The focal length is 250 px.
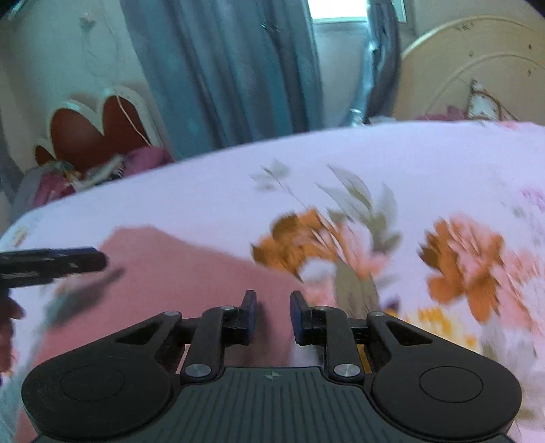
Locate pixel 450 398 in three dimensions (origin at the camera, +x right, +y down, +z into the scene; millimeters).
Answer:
(42, 38, 39)

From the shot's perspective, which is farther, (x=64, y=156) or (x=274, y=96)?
(x=64, y=156)

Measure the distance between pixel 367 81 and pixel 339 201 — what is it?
3.085 feet

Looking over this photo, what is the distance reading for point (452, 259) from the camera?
0.565ft

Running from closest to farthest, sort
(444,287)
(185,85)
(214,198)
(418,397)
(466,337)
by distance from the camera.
(418,397), (466,337), (444,287), (214,198), (185,85)

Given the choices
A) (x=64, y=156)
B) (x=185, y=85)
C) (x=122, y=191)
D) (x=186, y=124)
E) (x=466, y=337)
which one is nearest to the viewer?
(x=466, y=337)

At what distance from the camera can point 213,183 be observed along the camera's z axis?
32.9 centimetres

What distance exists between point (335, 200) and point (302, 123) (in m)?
0.938

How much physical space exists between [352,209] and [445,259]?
103 mm

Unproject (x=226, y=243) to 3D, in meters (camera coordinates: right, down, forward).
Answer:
(-0.044, 0.007, 0.246)

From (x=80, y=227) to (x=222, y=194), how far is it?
0.946 feet

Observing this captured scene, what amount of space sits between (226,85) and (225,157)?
86.0 cm

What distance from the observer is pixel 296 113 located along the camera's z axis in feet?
3.391

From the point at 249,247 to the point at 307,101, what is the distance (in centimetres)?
95.4

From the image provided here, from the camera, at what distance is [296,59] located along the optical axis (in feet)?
2.819

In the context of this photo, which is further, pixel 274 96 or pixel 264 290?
pixel 274 96

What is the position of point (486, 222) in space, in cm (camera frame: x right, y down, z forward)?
(20.9, -1.3, 18.3)

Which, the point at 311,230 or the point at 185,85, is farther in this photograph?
the point at 185,85

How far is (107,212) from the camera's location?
14.33 inches

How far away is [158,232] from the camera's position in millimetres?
256

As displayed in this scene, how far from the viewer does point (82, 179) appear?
4.121 ft

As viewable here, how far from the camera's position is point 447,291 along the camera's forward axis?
15.6 cm

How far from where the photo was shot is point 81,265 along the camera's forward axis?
0.191m
